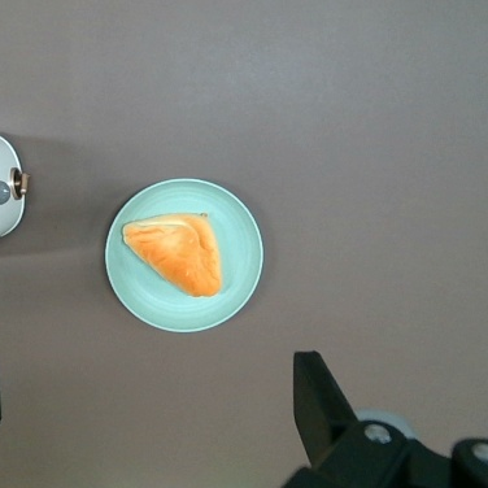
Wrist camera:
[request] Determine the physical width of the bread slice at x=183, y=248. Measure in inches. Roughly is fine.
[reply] 4in
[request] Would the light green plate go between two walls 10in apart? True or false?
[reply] true
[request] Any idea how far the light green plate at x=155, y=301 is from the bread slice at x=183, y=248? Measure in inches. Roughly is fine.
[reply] 4in
